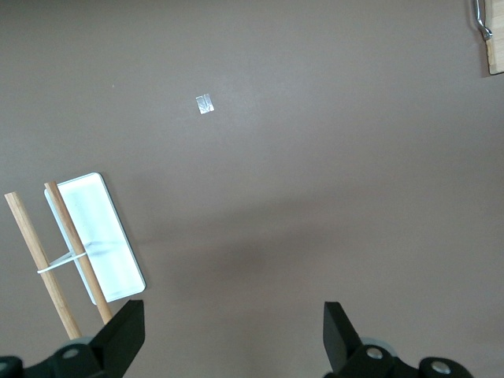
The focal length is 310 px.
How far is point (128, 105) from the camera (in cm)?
53.3
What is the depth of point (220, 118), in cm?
54.2
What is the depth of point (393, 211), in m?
0.58
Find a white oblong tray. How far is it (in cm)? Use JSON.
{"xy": [87, 197], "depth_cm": 55.2}
